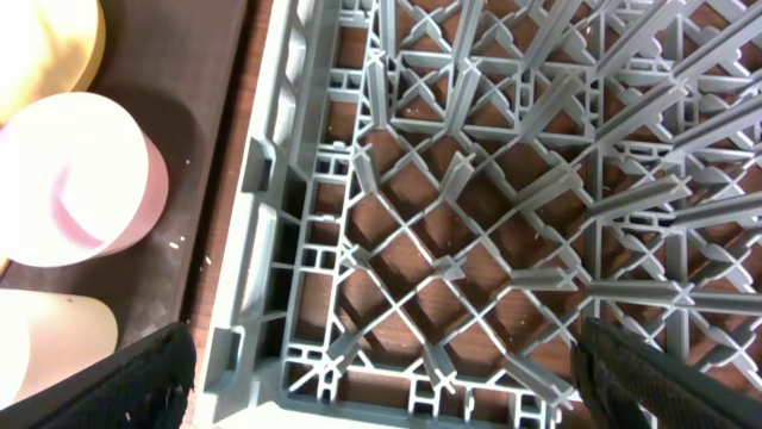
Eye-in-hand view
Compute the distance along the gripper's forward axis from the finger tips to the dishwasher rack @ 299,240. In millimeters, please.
Close to 167mm.

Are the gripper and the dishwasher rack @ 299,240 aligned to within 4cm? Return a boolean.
false

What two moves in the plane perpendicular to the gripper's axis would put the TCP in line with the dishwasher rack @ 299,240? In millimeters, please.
You'd move 56mm to the left and 59mm down.

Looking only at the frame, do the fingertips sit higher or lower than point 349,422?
In the frame, the fingertips appear higher than point 349,422.

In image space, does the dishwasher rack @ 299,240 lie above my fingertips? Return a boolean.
True.

